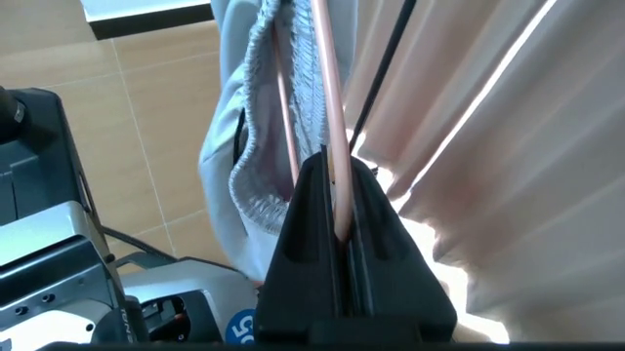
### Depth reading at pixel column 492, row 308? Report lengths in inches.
~36 inches.

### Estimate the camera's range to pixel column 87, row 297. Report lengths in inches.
~14 inches.

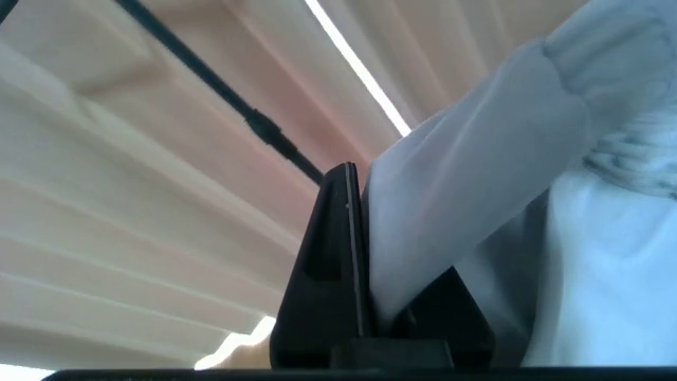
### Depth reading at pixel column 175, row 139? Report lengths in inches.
~26 inches.

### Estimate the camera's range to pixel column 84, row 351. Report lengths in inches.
~41 inches.

